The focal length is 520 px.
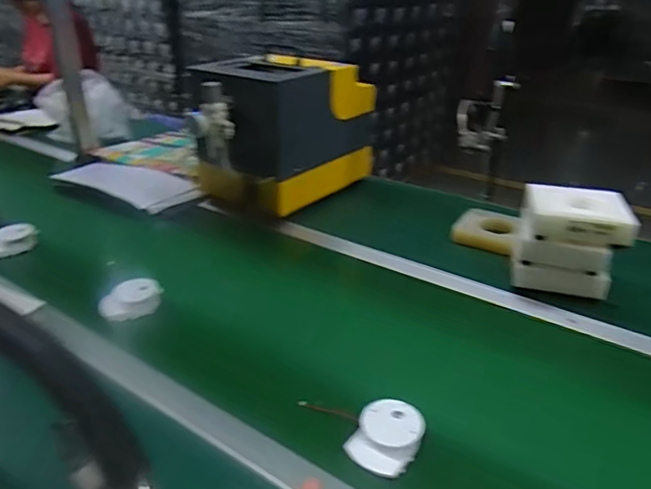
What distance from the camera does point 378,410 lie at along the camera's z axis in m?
0.580

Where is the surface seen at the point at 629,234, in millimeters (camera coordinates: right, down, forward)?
(435, -14, 752)

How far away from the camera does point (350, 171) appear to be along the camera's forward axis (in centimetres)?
119.3

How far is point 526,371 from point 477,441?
15.2 cm

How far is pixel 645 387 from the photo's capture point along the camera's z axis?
84.4 centimetres

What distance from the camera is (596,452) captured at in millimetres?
867

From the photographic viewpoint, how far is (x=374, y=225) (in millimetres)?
1122

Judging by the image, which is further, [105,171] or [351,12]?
[351,12]

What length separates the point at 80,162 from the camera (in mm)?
1323

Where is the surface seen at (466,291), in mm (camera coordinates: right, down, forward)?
(260, 87, 967)

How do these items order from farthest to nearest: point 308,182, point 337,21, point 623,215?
point 337,21 → point 308,182 → point 623,215

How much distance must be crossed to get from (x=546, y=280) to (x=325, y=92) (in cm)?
54.4

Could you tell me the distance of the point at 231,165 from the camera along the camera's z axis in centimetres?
102.0

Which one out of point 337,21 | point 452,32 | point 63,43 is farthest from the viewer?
point 452,32

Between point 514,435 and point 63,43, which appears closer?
point 514,435

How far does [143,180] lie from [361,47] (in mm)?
1563

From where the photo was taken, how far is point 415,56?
103.91 inches

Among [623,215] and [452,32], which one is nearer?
[623,215]

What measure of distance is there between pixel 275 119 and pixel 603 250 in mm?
590

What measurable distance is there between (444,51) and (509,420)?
225.2 centimetres

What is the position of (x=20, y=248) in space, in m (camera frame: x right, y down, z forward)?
(-0.565, 0.007, 0.971)

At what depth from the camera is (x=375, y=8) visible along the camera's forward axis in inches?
92.45

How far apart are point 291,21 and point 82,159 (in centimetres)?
142.1
